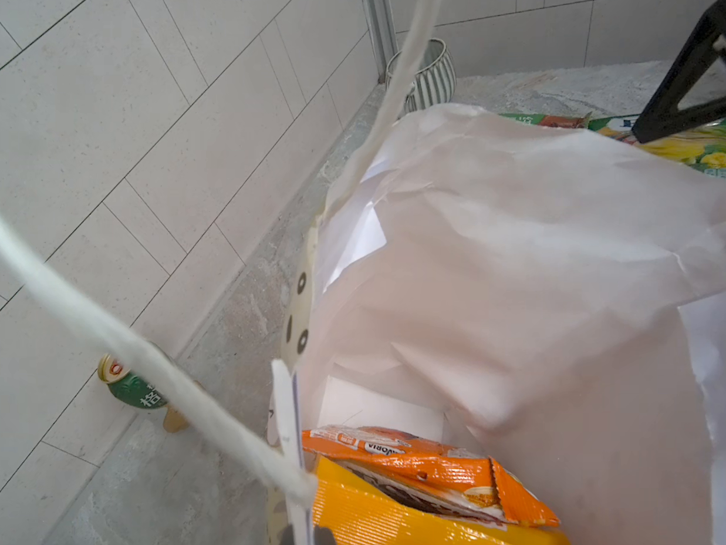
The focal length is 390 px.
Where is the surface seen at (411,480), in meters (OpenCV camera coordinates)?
(0.025, 0.109, 0.215)

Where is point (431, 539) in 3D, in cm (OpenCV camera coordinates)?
(3.0, 11.3, 17.2)

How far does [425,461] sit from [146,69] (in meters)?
0.472

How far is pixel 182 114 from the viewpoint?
47.9 centimetres

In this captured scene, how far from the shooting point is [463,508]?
0.681 ft

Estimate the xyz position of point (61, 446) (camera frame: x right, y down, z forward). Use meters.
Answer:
(-0.361, 0.193, 0.402)

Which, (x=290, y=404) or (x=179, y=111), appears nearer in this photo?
(x=290, y=404)

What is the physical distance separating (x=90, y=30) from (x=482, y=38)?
597 millimetres

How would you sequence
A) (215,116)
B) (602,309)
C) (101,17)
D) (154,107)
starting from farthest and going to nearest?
(215,116) > (154,107) > (101,17) > (602,309)

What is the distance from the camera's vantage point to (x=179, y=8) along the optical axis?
458 millimetres

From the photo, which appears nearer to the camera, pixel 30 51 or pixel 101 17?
pixel 30 51

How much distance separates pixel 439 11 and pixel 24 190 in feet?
2.206

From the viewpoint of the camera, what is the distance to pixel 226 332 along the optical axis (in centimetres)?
50.1

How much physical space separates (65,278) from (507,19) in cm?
72.7

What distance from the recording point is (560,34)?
2.273ft

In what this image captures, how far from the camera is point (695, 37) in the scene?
0.339 metres

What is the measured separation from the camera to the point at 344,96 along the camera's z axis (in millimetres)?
742

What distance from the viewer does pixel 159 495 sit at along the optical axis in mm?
380

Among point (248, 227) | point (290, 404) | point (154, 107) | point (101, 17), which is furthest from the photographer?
point (248, 227)

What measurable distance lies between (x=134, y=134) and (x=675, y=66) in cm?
49.7

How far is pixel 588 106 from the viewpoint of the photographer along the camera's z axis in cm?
58.0

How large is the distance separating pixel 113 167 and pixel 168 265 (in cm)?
12.8
